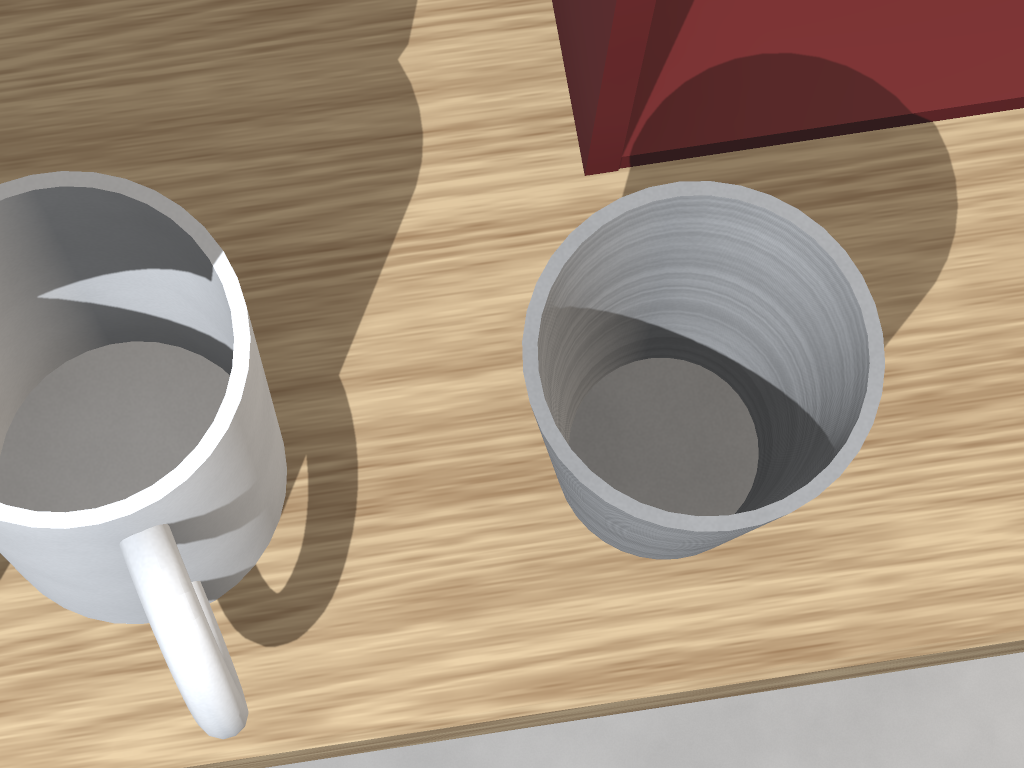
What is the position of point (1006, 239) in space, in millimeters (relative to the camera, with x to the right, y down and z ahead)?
(117, -34, 556)

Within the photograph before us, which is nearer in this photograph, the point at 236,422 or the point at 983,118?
the point at 236,422

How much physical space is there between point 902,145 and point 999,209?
2.7 centimetres

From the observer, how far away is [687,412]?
538 millimetres

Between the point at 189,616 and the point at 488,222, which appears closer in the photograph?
the point at 189,616

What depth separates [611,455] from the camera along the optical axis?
0.54m

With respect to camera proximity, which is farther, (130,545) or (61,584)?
(61,584)

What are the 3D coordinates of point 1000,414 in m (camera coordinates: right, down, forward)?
(0.113, 0.007, 0.545)

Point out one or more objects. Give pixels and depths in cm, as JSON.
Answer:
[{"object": "cup", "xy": [699, 365], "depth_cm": 54.1}]

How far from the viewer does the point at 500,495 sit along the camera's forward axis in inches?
21.11

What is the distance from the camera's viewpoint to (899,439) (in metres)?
0.54

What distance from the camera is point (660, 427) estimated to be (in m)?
0.54

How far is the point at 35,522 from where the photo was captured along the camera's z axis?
1.378 ft

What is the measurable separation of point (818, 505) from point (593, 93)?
0.11m

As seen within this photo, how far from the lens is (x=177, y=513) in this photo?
1.439 ft

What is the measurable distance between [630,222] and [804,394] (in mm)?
61

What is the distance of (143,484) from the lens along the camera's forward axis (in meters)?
0.53

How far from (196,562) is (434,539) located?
0.225 feet
